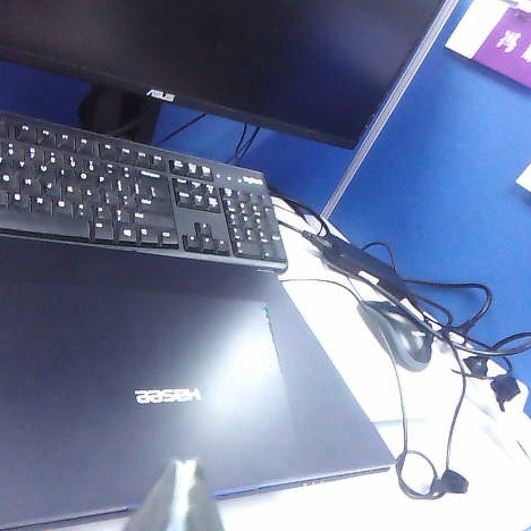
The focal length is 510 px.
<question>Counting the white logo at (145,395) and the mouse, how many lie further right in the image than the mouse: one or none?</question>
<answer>none</answer>
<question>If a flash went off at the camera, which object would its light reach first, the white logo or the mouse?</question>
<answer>the white logo</answer>
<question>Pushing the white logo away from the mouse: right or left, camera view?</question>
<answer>left</answer>
